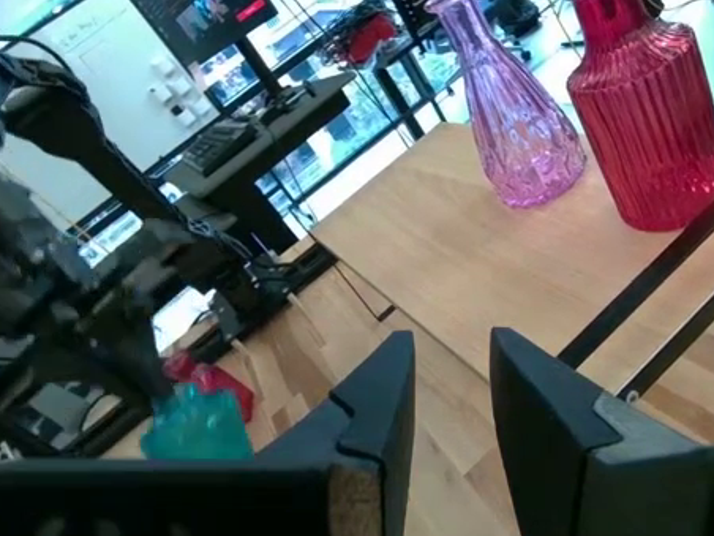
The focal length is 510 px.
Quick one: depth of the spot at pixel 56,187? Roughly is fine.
295cm
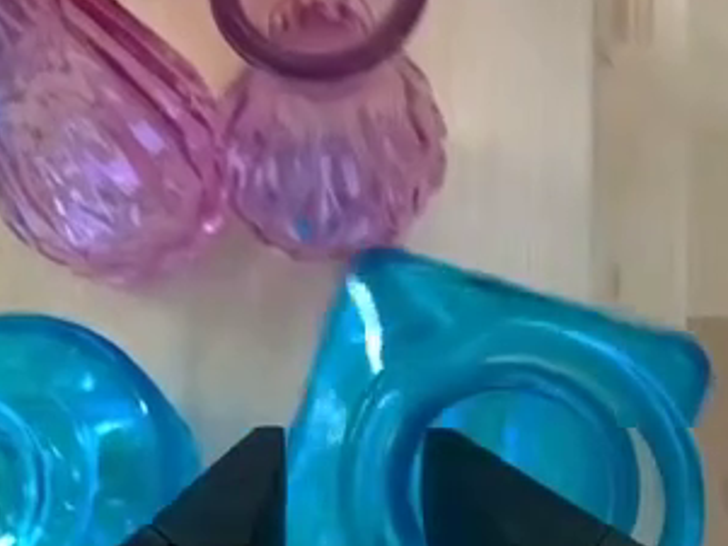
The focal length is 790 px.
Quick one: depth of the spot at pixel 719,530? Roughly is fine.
36cm
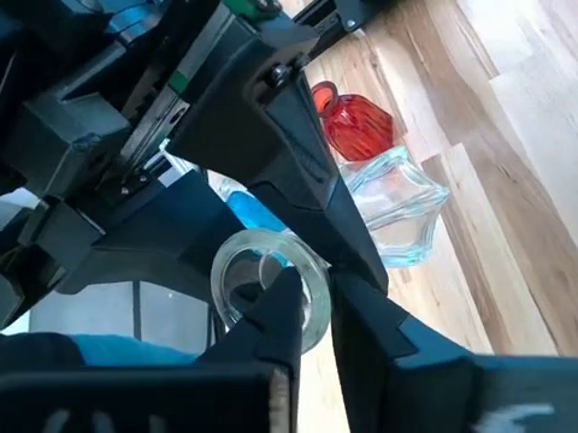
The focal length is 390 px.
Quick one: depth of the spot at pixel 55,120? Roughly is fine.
9cm
